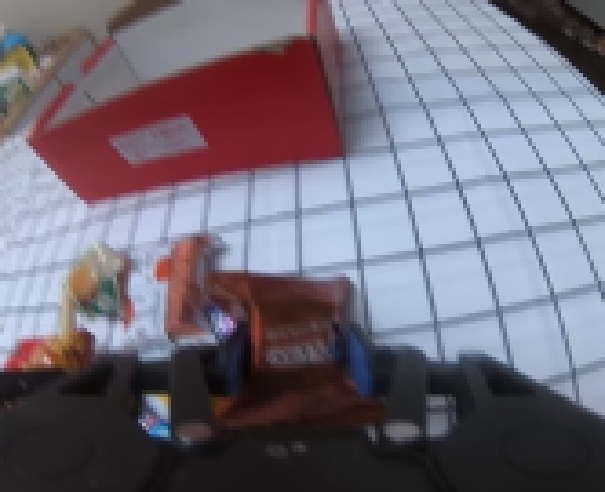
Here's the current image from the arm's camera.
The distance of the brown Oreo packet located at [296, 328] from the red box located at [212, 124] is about 17.2 cm.
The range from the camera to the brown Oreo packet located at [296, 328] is 13.1 cm.
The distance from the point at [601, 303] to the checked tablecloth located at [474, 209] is 10.7 cm.
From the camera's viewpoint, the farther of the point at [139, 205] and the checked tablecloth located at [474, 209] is the point at [139, 205].
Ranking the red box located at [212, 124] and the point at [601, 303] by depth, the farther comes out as the red box located at [212, 124].
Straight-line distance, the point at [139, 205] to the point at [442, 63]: 32.9 cm.
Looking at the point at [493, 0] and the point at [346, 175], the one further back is the point at [493, 0].
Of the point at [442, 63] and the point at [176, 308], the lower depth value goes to the point at [176, 308].
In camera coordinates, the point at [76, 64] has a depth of 87.8 cm.
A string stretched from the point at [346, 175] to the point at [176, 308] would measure 15.2 cm.
